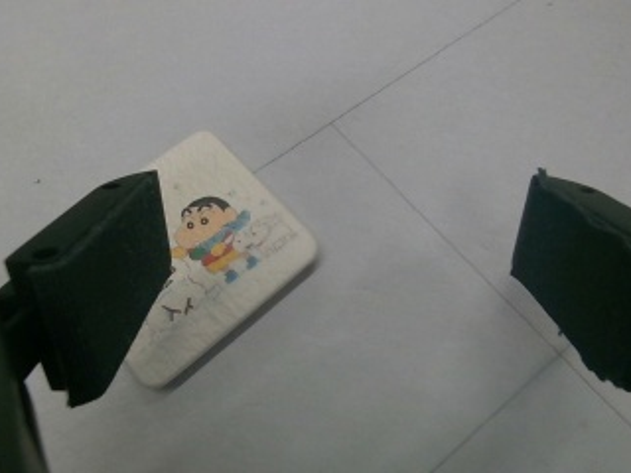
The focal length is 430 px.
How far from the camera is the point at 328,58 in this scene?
0.151 meters

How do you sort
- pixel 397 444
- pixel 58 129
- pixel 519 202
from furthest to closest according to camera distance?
1. pixel 58 129
2. pixel 519 202
3. pixel 397 444

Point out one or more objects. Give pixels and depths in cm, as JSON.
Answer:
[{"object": "white cartoon-printed tile", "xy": [223, 259], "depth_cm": 11.6}]

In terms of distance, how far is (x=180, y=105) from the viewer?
5.77 inches

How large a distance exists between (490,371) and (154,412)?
85mm

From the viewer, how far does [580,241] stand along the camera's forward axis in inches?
2.50

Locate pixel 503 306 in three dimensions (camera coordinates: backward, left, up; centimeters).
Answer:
(-11.2, -5.0, -1.8)

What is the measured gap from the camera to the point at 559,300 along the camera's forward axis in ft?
0.228

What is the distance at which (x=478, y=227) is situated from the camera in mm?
122

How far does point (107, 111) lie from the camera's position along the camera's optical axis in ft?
0.485

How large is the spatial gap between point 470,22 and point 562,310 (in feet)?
0.406

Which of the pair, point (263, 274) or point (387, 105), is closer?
point (263, 274)

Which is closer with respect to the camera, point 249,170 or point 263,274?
point 263,274

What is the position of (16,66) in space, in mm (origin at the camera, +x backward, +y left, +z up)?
(-160, 113, 64)

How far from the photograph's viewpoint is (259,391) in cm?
10.8

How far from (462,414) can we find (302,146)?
0.089 m

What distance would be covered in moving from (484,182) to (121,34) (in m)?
0.143

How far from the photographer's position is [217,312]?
111 mm
